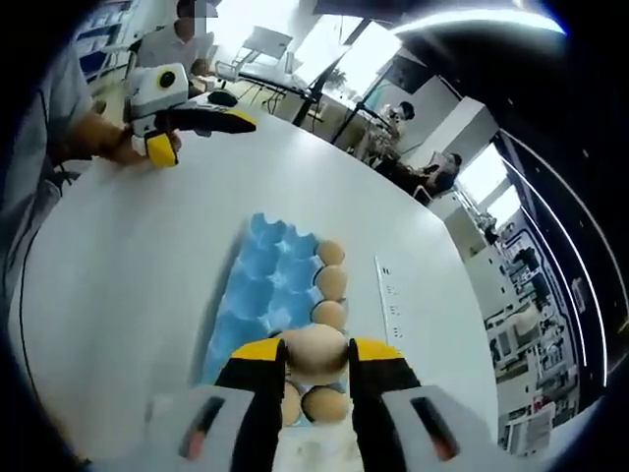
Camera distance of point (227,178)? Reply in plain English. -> I'd say 317 mm.
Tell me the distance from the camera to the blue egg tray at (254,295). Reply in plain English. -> 204 mm.
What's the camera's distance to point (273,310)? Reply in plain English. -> The camera is 196 mm from point (273,310).
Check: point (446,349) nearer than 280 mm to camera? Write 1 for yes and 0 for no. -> 0
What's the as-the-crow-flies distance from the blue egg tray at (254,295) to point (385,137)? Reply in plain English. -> It's about 2353 mm.
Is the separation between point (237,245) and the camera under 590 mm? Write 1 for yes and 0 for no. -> 1
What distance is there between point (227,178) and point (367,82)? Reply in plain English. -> Best guess: 3728 mm.
